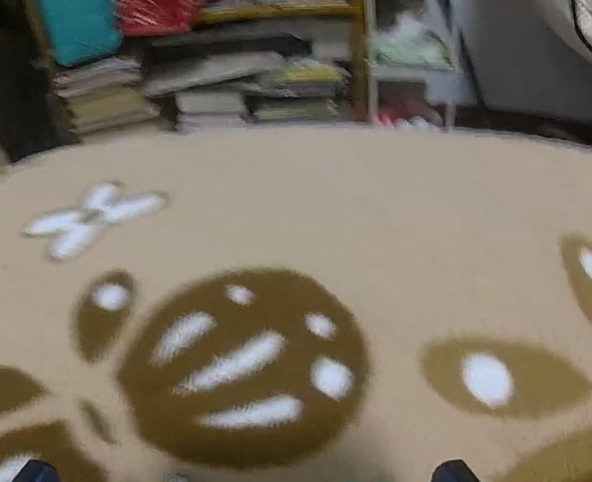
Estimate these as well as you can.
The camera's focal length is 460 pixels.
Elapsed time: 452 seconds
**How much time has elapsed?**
452 seconds have elapsed.

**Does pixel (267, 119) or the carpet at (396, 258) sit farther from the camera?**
pixel (267, 119)

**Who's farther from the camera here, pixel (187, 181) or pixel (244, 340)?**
pixel (187, 181)

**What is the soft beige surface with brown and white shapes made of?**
Fabric

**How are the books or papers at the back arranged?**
Stacked in piles

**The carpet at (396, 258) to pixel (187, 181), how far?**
0.165 m

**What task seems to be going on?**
The gripper is over a patterned cloth surface and holds nothing visible, so no specific task is clear.

